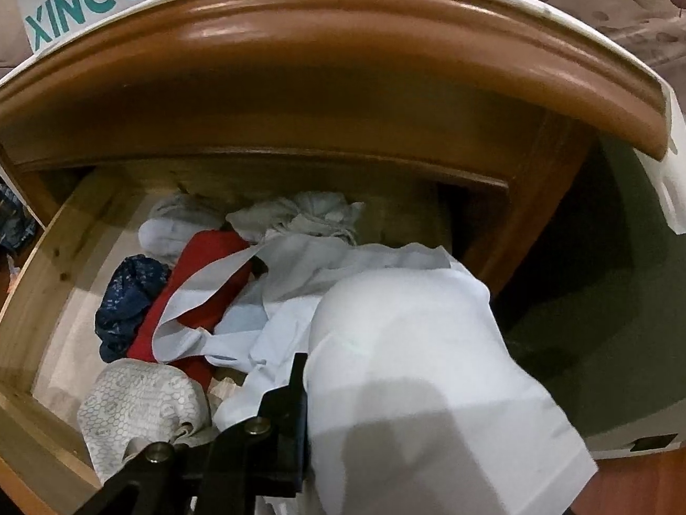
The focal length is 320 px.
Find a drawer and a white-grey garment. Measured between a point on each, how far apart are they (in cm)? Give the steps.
Drawer: pixel (53, 313), depth ≈ 24.4 cm
White-grey garment: pixel (318, 213), depth ≈ 24.4 cm
Difference in the image plane ≈ 28.6 cm
Depth difference = 24.4 - 24.4 = 0.0 cm
Straight-line distance = √(difference in the image plane² + depth difference²) = √(28.6² + 0.0²) = 28.6 cm
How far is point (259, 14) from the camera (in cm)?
6.8
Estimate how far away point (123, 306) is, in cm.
22.3
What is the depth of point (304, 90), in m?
0.112
